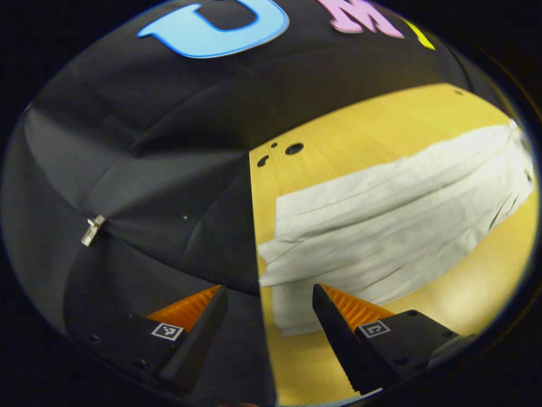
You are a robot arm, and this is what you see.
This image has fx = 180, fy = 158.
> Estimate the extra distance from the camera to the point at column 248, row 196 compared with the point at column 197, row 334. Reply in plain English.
Close to 563mm.
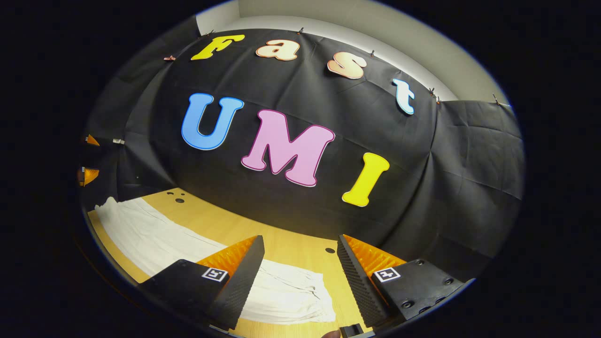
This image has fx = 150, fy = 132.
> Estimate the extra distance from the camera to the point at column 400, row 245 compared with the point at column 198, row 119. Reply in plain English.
Close to 194mm.
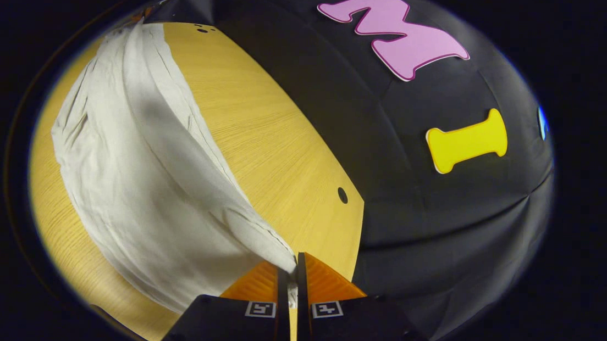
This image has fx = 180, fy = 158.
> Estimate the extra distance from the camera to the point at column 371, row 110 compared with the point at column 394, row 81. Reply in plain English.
Close to 88mm.
